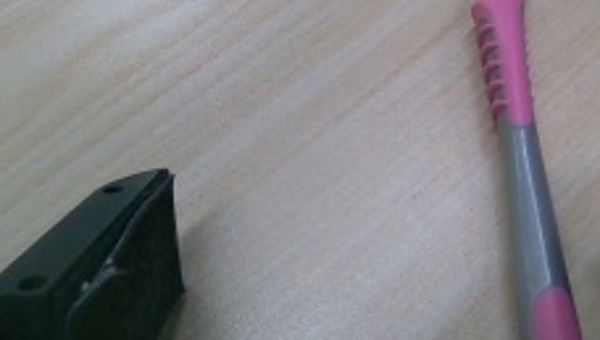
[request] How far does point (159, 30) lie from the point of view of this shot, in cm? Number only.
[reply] 13.5
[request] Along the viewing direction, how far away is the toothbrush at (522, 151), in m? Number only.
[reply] 0.107
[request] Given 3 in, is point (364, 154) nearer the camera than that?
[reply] Nope
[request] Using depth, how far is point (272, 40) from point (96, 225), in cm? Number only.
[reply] 7.2
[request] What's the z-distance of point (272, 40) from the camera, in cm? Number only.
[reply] 13.2
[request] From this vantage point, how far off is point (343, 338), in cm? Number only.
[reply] 10.1
